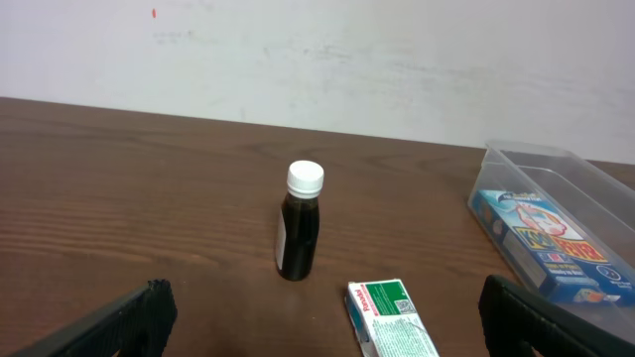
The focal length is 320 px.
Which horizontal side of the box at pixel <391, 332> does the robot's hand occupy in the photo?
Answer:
left
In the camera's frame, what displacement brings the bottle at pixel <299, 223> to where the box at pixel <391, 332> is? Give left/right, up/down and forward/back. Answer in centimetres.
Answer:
7.2 cm right / 7.8 cm down / 3.5 cm back
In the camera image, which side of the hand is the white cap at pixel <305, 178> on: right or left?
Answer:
left
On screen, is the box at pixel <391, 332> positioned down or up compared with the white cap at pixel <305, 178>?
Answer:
down
